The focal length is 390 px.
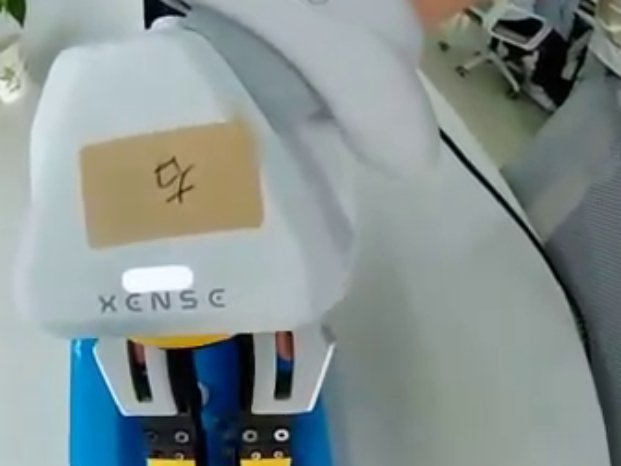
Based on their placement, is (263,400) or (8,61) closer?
(263,400)

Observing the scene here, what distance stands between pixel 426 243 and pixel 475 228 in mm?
57

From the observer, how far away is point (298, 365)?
0.130 metres

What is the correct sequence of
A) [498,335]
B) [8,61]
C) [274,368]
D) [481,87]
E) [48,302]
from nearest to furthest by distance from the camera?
1. [48,302]
2. [274,368]
3. [498,335]
4. [8,61]
5. [481,87]

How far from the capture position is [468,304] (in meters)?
0.270

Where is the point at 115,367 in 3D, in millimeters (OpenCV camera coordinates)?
(-69, 47, 121)

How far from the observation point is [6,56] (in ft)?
1.116

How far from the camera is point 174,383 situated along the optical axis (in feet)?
0.409

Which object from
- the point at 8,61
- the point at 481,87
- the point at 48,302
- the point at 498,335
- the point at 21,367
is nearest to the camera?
the point at 48,302

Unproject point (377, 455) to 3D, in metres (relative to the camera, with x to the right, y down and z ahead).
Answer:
(0.046, 0.125, 0.199)

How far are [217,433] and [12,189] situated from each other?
300mm

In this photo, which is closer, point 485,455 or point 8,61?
point 485,455

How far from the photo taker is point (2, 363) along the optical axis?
0.639 ft

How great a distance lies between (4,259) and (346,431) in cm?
29.0

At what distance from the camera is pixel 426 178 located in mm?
344

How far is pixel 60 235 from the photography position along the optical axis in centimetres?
4.9

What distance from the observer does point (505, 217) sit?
33.2 centimetres

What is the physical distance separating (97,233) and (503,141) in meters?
1.998

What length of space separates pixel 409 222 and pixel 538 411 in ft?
0.571

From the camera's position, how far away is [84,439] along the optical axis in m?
0.143

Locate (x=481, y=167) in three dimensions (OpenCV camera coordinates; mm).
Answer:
(176, -73, 369)

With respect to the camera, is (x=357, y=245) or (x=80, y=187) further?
(x=357, y=245)
